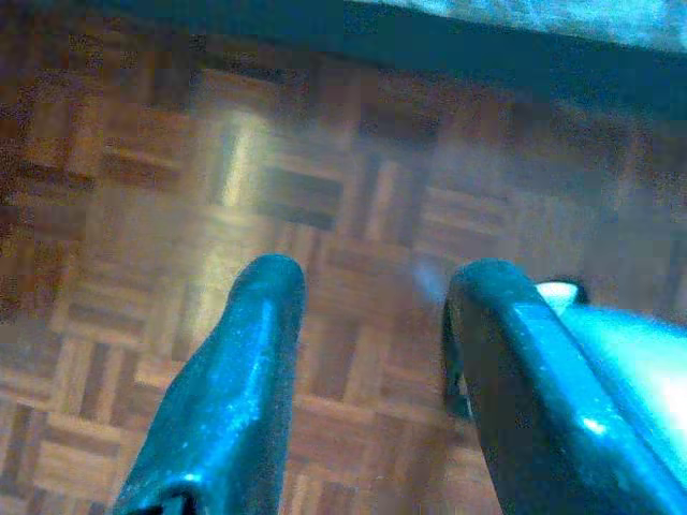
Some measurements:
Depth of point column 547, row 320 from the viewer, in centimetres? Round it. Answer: Approx. 7 cm
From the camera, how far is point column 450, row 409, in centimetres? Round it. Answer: Approx. 64 cm
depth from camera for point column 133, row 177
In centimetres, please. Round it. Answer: Approx. 65 cm
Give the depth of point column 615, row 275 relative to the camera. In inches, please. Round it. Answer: Approx. 25 in
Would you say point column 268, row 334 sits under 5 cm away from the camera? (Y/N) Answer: N
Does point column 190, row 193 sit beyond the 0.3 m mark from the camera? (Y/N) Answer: Y
